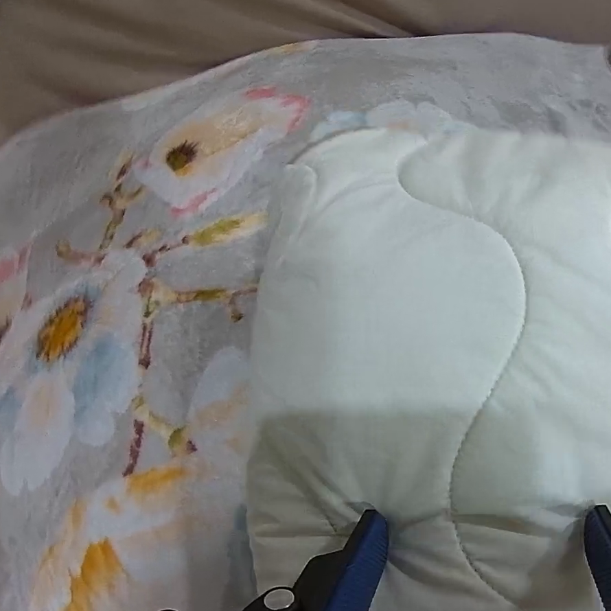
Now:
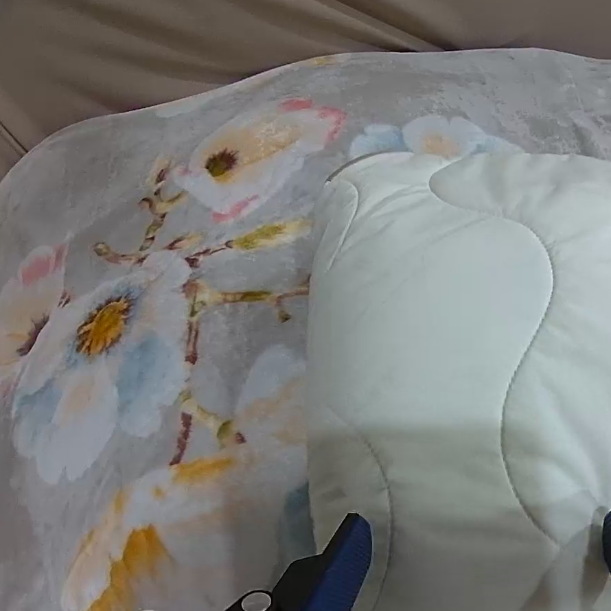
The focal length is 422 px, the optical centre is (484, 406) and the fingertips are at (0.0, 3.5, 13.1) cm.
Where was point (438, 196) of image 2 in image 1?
[404, 188]
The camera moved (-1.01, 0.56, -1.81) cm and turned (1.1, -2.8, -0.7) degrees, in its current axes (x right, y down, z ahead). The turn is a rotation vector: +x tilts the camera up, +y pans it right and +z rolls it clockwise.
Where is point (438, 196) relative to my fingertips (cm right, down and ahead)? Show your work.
In image 1: (404, 188)
Lens distortion: too large to triangulate
Depth ≈ 16.6 cm
Right of the camera ≈ -2.0 cm
Down from the camera ≈ -9.1 cm
Offset = (right, down, depth) - fingertips = (-2.0, -9.1, 16.6) - (0.0, 3.5, 13.1) = (-2.0, -12.6, 3.5) cm
Between the fingers? no
